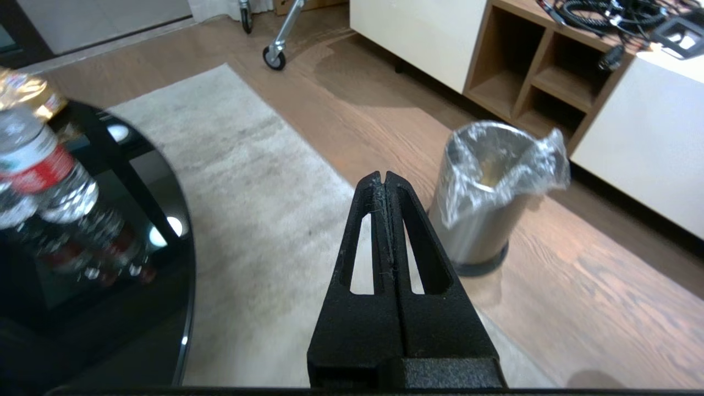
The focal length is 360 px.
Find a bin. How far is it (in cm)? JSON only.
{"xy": [484, 203], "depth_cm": 59.5}
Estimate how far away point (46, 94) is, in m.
0.540
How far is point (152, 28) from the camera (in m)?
1.796
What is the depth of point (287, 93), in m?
1.373
